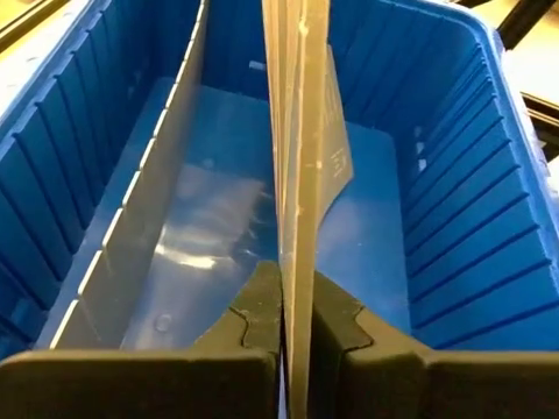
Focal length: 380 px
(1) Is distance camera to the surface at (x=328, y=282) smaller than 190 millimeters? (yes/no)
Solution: Yes.
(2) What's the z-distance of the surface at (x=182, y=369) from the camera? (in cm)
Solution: Roughly 3.4 centimeters.
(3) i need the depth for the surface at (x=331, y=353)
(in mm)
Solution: Roughly 65 millimeters.
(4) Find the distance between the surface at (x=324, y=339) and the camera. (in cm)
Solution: Roughly 6.9 centimeters.
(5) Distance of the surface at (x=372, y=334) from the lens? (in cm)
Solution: Roughly 6.4 centimeters.
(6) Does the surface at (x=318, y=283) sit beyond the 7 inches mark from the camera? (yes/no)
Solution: No.
